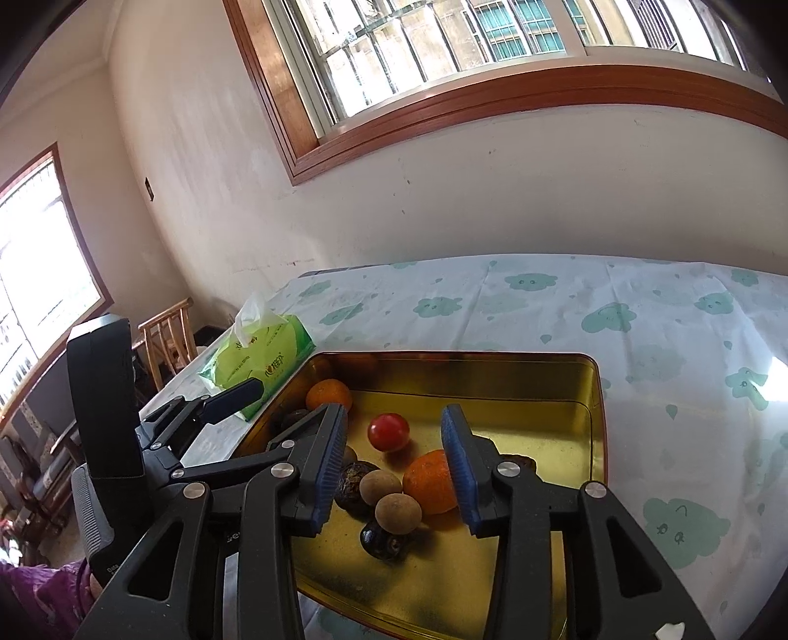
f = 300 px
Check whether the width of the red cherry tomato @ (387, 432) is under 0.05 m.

Yep

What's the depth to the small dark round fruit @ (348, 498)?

17.1 cm

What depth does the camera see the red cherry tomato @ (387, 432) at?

19.8 cm

